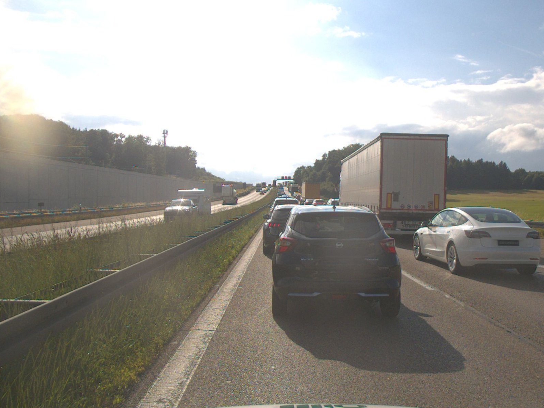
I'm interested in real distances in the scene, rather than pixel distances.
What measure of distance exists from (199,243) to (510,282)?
6.65 metres

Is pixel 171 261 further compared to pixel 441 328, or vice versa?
pixel 171 261

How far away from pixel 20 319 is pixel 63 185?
6336 centimetres

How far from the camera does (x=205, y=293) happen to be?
8.83m

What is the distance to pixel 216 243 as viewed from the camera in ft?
44.3

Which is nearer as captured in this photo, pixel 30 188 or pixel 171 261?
pixel 171 261

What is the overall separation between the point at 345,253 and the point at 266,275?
482cm

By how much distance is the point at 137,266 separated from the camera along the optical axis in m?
6.85

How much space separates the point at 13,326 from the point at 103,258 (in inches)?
146

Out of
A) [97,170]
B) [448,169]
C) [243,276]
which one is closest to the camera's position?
[243,276]

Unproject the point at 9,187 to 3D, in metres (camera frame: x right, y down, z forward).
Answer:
(-23.80, -1.39, 50.86)

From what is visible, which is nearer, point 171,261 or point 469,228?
point 171,261

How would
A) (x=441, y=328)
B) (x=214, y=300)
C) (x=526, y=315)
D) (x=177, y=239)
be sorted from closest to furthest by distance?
(x=441, y=328) → (x=526, y=315) → (x=214, y=300) → (x=177, y=239)

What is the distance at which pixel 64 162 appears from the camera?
209 feet

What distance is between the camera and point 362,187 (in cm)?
2559

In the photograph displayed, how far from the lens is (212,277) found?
36.0ft

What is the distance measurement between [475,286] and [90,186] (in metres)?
67.6

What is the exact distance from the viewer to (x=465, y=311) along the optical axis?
7662mm

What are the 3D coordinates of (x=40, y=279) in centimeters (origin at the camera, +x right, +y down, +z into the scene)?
(-248, 78, 602)

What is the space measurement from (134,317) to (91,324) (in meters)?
0.79

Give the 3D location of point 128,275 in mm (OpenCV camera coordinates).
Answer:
(-1653, 783, 6405)

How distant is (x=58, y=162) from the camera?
61953mm

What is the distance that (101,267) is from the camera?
6.48 meters
